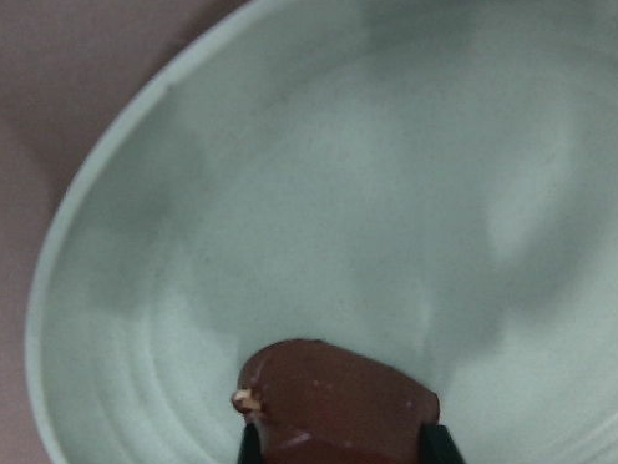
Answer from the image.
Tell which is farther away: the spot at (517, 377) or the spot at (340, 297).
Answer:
spot at (517, 377)
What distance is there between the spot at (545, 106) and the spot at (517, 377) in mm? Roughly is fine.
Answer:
83
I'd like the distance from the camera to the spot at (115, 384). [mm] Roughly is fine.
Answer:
142
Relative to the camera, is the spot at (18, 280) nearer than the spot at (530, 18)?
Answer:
no
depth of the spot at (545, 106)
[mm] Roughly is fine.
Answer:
128
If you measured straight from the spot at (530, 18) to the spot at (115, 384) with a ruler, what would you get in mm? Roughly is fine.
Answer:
125
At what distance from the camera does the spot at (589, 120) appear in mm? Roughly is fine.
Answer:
131
